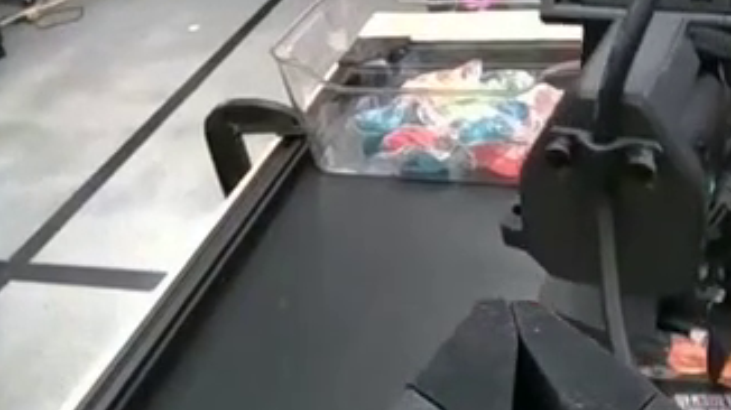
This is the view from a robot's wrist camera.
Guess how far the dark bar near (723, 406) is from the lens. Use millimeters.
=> 342 millimeters
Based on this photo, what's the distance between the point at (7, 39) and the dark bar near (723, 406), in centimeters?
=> 393.4 centimeters
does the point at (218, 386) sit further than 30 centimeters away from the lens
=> yes
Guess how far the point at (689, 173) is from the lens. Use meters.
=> 0.195 meters
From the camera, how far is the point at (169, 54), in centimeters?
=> 318.2 centimeters
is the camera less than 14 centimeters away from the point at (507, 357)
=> yes
